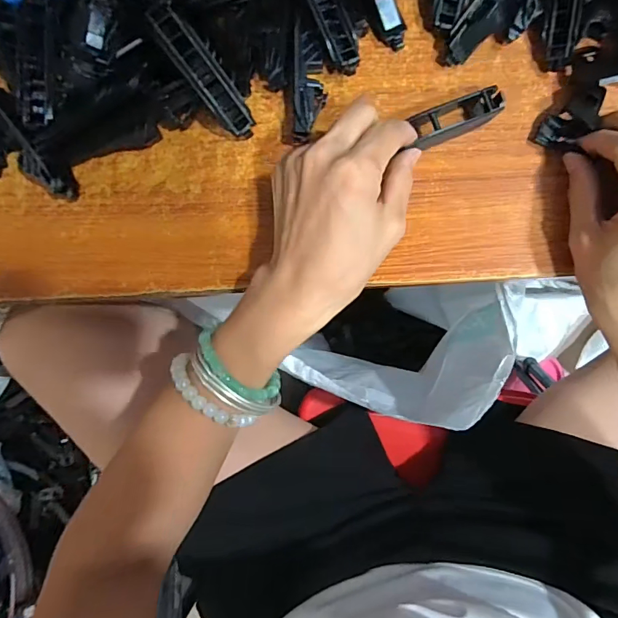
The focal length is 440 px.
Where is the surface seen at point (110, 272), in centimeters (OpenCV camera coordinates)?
(-12.2, -2.3, 29.3)

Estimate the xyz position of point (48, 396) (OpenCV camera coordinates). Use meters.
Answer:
(-0.182, 0.062, 0.340)

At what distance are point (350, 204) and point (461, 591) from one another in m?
0.257

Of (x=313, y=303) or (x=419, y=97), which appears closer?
(x=313, y=303)

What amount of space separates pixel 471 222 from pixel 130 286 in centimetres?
21.8

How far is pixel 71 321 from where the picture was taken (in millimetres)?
338

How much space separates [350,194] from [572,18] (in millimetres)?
176

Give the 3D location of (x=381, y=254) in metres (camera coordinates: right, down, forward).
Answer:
(0.040, -0.030, 0.231)

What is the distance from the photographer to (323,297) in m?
0.229

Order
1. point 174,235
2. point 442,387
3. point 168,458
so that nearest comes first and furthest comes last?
point 168,458, point 174,235, point 442,387

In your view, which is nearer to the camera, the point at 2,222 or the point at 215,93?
the point at 215,93

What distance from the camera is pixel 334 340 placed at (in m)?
0.738

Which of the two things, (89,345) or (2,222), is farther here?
(89,345)

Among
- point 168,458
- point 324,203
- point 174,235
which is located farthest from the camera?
point 174,235

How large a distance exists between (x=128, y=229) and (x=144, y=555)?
190 millimetres

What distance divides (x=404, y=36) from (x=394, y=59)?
15mm

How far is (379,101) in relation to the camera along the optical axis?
269mm

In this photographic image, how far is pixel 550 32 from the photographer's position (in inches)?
9.43

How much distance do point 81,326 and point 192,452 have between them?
14.1 centimetres

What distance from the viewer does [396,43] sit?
0.864ft

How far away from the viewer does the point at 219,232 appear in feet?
0.936

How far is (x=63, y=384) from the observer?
0.336 metres

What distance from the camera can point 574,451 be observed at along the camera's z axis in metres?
0.385
